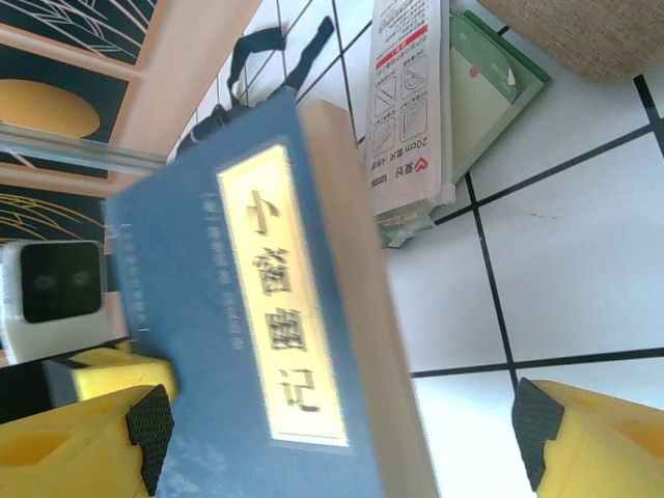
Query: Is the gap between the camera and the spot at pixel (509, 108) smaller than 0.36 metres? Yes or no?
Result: Yes.
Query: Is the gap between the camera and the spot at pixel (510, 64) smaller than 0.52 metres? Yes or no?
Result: Yes.
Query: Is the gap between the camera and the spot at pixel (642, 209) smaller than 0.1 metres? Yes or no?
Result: No.
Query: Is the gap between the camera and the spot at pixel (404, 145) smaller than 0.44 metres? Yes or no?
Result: Yes.
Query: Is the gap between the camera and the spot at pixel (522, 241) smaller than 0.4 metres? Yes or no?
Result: Yes.
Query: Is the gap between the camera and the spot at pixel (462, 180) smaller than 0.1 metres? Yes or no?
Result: No.
